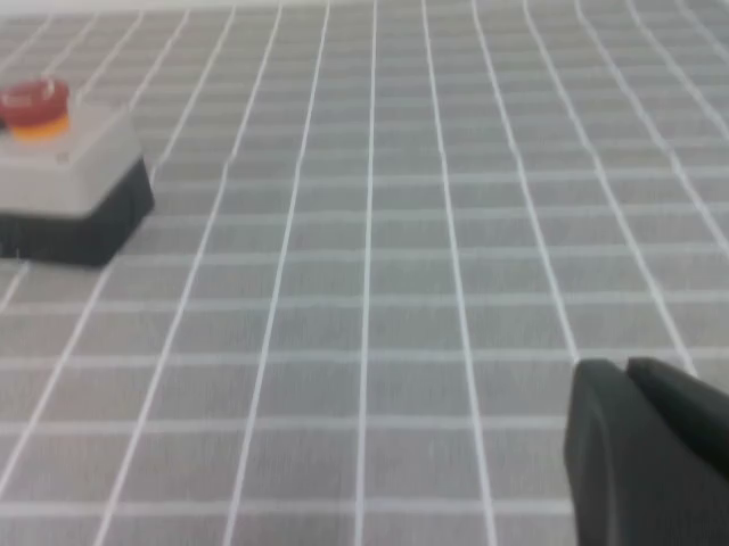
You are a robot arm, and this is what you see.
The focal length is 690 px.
Q1. Give the 3D distance separating the point at 573,282 and the point at 185,495. Answer in millimeters. A rough figure will do.
A1. 212 mm

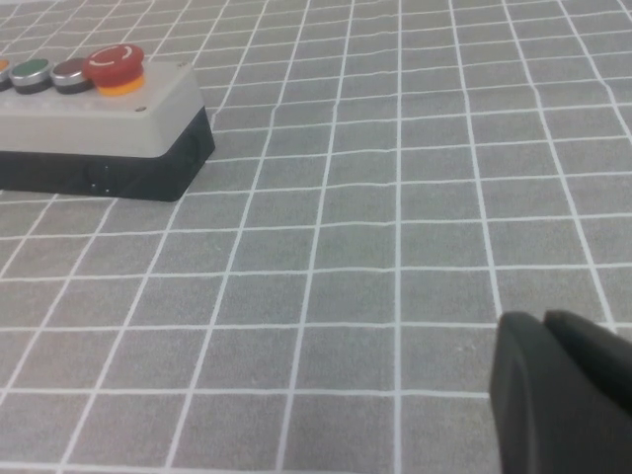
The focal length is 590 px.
Q2. Give the 3D distance separating the point at 119,235 and the point at 451,226. Answer in millimeters. A rough figure will do.
A2. 205 mm

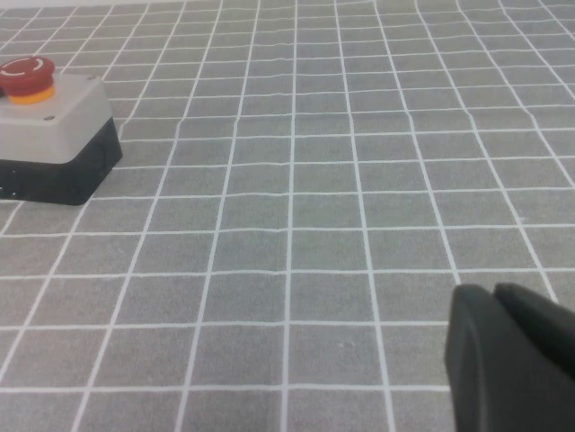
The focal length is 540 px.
Q3. Give the 3D distance separating the point at 399,256 and the point at 14,79. Answer in millimeters. A rough figure will do.
A3. 267 mm

